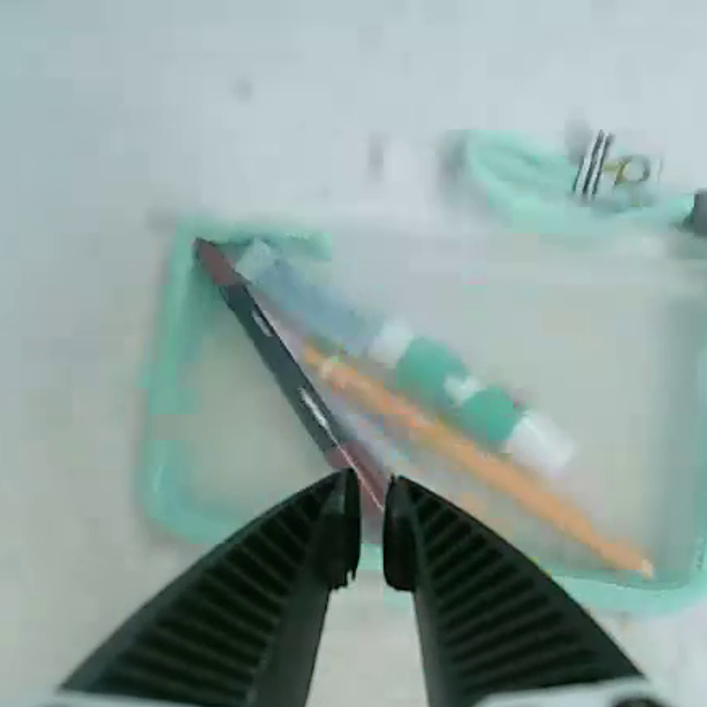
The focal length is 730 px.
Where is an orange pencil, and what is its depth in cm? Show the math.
Position in the image: (353, 384)
Endpoints: (302, 349), (652, 573)
Span in the image = √((652 - 302)² + (573 - 349)²) = 416 px
Physical span ≈ 15.9 cm
Distance from the camera = focal length · physical span / span in the image = 730 · 15.9 / 416 = 27.9 cm
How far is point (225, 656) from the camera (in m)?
0.089
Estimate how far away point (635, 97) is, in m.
0.284
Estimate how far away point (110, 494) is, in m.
0.299
